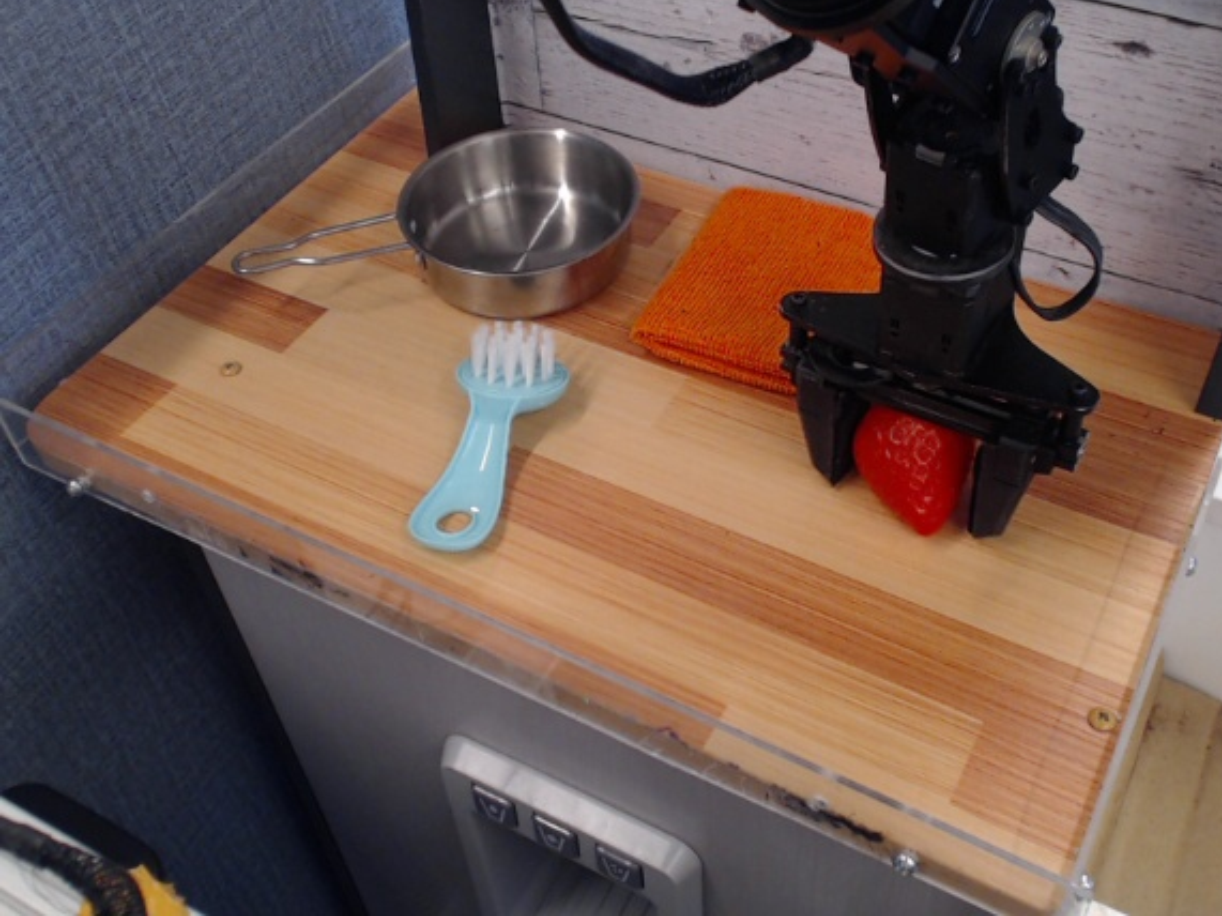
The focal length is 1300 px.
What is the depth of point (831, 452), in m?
0.440
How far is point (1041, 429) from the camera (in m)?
0.394
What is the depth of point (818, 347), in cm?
42.3
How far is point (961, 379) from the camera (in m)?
0.391
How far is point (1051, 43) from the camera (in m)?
0.318
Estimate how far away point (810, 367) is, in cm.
42.2
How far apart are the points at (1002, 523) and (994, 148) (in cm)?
13.2
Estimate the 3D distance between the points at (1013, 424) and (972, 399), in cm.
1.9
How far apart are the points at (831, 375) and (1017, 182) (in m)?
0.102
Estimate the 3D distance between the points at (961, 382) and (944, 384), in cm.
0.5
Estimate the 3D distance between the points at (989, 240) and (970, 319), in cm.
2.4
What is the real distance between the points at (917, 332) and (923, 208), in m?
0.045
